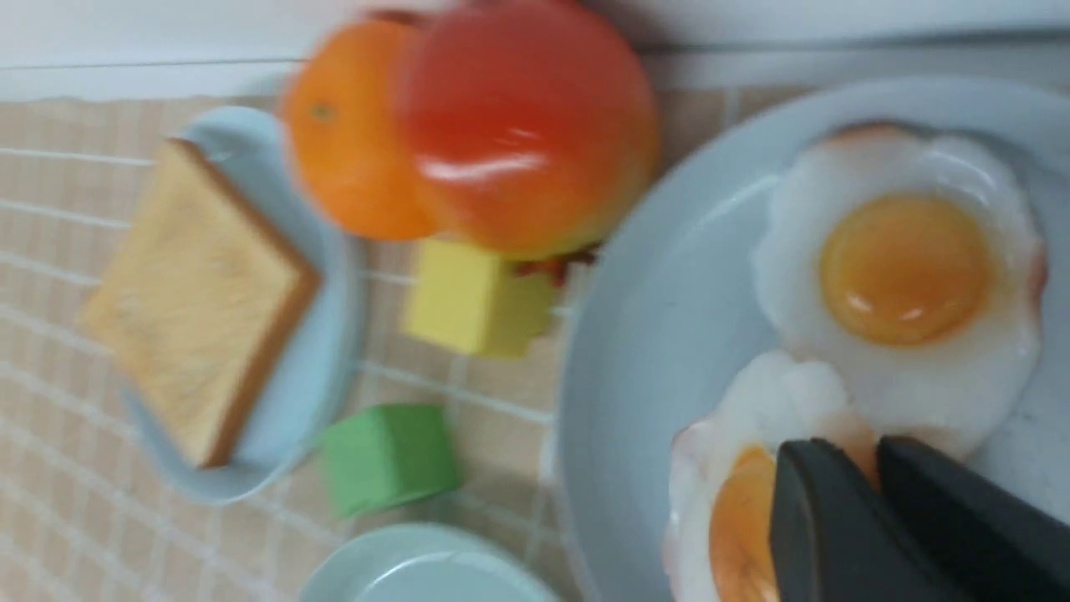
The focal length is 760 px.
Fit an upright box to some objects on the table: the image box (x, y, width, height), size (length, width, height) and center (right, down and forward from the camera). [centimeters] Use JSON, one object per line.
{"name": "green block", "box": [320, 404, 140, 113], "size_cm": [3.7, 3.6, 3.6], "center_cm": [-5.5, 6.3, 29.7]}

